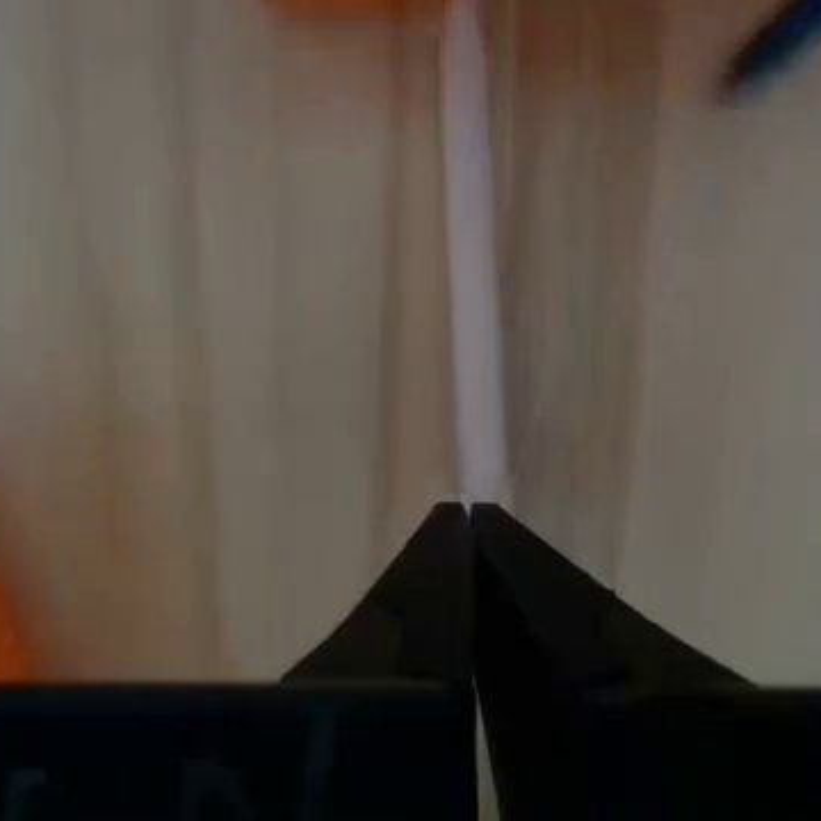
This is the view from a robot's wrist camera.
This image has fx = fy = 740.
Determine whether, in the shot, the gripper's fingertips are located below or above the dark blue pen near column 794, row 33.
below

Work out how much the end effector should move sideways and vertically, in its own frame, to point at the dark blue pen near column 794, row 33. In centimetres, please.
right 6.1 cm, then up 7.6 cm

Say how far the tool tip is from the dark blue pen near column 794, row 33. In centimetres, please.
11.2 cm

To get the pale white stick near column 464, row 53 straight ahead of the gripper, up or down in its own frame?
up

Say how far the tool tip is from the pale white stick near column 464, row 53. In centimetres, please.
9.0 cm

